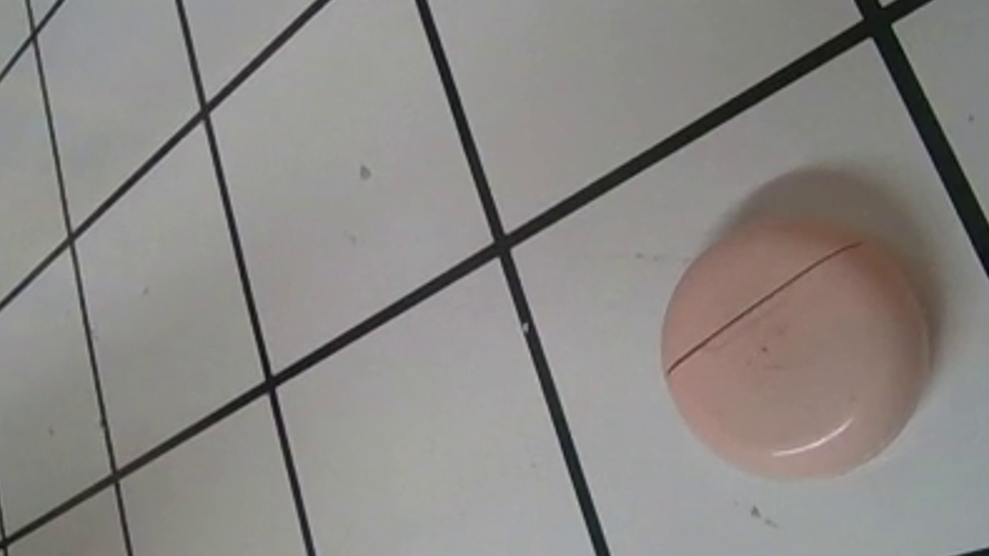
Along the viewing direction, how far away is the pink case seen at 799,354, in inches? 7.0 in, roughly.
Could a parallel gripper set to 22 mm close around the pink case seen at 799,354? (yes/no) No.
